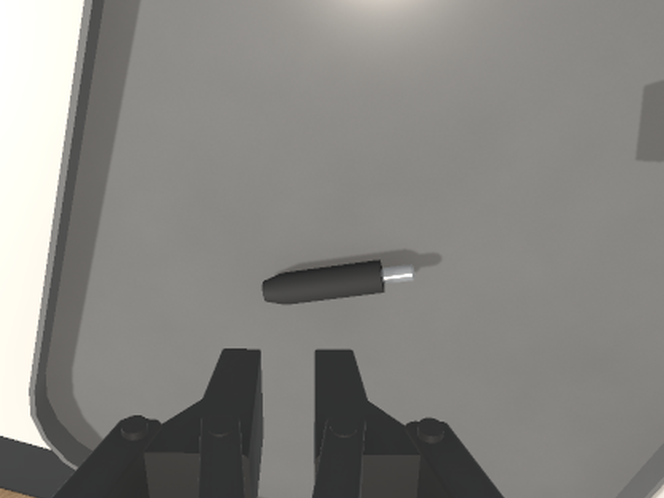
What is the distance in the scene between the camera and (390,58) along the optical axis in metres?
0.193

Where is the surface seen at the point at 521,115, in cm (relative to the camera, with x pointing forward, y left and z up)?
(20.1, -5.7, 4.0)

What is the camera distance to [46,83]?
206 millimetres

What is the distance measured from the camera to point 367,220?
22.4 centimetres

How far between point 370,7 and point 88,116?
96mm

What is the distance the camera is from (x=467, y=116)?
0.202m

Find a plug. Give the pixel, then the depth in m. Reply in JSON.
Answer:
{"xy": [333, 282], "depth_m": 0.226}

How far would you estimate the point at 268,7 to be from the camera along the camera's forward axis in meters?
0.187

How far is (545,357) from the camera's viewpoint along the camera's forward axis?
0.829 feet

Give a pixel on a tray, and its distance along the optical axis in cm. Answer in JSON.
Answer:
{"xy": [448, 126], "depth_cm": 20.4}

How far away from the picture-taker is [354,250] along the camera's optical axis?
0.231 metres

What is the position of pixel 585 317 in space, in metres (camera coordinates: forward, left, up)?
(0.242, -0.089, -0.024)

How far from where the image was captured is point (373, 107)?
20.2cm
